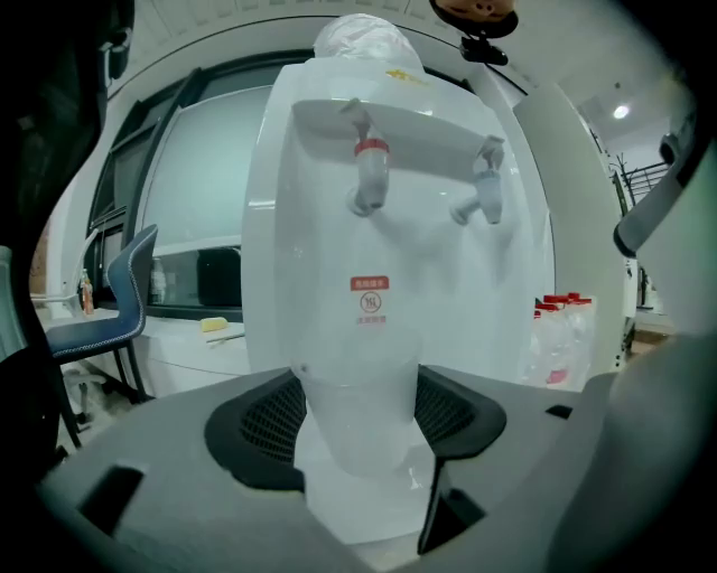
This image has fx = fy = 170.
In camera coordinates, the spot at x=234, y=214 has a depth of 73.5 centimetres.
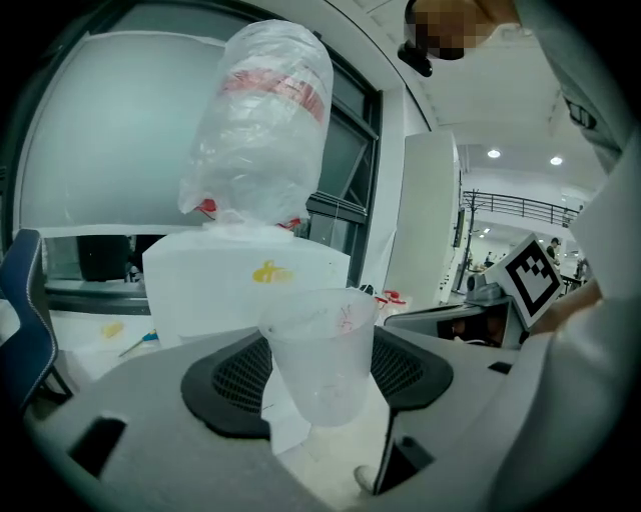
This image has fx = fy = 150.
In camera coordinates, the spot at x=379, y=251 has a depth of 128.0 centimetres.
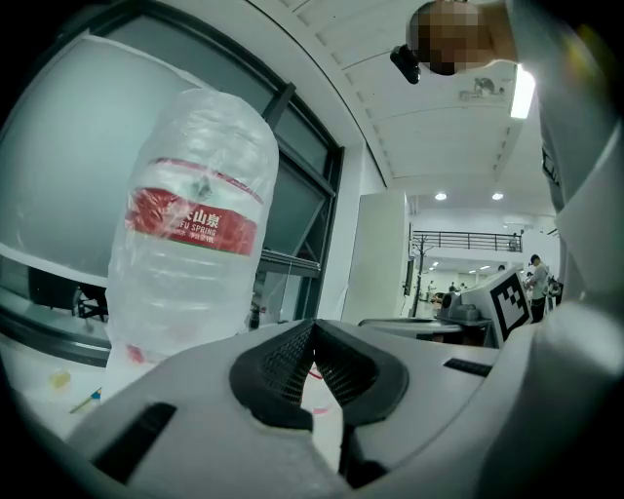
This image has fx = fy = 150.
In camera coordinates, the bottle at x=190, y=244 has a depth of 14.5 centimetres.
